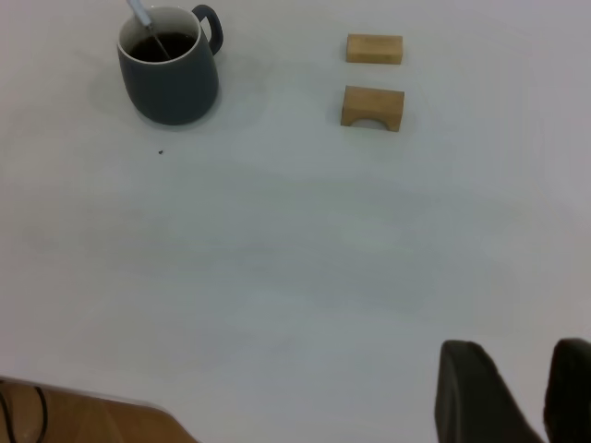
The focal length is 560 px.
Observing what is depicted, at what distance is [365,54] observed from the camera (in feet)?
2.063

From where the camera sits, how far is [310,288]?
503mm

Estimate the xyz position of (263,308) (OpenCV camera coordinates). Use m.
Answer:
(-0.024, 0.072, 0.493)

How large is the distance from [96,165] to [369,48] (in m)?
0.320

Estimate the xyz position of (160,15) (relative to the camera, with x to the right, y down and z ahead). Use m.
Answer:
(-0.129, -0.209, 0.557)

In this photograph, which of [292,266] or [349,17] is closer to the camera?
[292,266]

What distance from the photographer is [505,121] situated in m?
0.599

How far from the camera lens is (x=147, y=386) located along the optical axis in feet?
1.509

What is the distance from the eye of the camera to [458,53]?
64.8 centimetres

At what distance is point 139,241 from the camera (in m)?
0.525

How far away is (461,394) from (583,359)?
0.035 meters

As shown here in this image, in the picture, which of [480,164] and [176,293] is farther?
[480,164]

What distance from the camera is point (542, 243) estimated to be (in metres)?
0.528

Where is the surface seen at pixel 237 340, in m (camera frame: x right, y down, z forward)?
(-0.045, 0.097, 0.479)

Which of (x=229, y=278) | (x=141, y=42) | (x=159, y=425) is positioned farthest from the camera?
(x=141, y=42)

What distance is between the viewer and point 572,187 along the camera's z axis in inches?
22.02

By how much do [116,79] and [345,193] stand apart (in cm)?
28.5

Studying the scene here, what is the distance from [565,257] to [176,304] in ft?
1.169

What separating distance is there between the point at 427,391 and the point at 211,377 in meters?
0.176

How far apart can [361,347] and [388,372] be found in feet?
0.097

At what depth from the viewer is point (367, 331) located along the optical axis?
48.4 centimetres

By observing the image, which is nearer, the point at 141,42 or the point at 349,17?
the point at 141,42

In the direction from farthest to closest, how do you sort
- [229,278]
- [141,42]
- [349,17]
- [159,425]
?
[349,17], [141,42], [229,278], [159,425]
